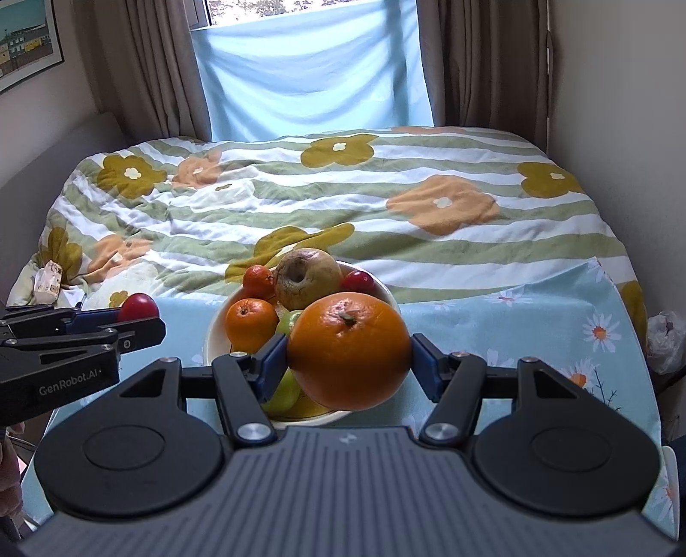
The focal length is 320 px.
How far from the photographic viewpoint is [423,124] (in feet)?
4.701

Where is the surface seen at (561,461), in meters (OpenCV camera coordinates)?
(0.039, 0.036, 0.040)

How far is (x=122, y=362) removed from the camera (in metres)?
0.324

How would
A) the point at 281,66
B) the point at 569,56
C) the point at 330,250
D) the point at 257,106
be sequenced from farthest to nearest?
the point at 257,106 > the point at 281,66 > the point at 569,56 > the point at 330,250

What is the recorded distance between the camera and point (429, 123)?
142.9cm

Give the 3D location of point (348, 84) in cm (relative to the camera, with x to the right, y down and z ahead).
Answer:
(1.1, -83.4, 132.8)

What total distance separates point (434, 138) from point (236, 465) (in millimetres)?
1163

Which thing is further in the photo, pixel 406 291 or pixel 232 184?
pixel 232 184

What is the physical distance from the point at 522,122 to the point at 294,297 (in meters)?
1.354

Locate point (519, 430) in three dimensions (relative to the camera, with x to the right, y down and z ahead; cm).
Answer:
(3.5, 3.4, 5.2)

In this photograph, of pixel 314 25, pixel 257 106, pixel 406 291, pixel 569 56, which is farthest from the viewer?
pixel 257 106

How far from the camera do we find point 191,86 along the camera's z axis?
4.146ft

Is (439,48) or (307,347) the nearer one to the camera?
(307,347)

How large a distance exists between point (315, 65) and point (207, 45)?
56.6cm

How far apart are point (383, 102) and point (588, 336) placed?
1392 mm

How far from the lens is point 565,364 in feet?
0.835

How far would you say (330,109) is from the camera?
1.409 metres

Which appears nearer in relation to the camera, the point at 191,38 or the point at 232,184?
the point at 232,184

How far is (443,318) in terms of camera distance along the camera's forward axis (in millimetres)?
325

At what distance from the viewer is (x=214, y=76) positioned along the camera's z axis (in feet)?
4.312

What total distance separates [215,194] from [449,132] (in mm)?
873

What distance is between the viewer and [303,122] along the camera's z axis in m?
1.454

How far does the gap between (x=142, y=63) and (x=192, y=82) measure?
29.7cm
